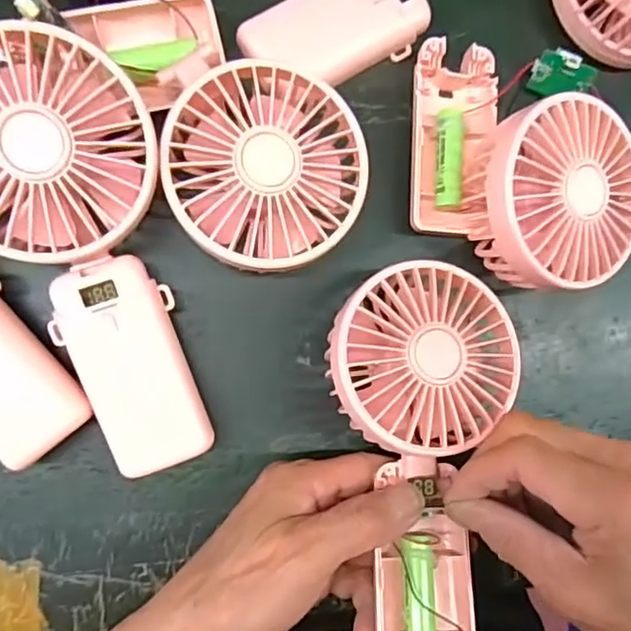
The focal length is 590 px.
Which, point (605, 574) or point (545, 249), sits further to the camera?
point (545, 249)

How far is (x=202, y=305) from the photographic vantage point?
29.8 centimetres

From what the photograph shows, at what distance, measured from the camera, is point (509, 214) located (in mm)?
265

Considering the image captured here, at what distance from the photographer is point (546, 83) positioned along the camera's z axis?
0.32 metres

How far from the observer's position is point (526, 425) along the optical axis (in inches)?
10.02

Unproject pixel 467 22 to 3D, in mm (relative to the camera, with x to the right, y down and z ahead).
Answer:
(80, -152, 323)

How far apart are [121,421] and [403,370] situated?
0.418 feet

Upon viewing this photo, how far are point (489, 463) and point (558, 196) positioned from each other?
12.9 centimetres

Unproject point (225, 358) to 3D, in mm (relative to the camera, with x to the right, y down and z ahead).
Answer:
(-45, 22, 296)

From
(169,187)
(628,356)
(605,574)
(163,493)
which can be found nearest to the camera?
(605,574)

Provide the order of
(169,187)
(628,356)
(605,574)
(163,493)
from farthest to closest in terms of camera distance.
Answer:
(628,356) → (163,493) → (169,187) → (605,574)

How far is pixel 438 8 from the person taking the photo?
32.2cm

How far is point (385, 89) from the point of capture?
1.043 ft

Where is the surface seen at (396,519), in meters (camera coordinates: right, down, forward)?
(0.034, 0.085, 0.237)

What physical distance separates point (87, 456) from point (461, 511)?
17.9 centimetres

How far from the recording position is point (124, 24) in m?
0.29

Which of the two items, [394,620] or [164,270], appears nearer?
[394,620]

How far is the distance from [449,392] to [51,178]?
0.18 meters

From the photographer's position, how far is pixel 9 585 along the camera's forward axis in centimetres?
27.3

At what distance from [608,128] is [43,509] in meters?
0.32

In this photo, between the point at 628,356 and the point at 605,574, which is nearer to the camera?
the point at 605,574

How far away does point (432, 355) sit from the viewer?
262 mm

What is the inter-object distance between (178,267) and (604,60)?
24.9cm
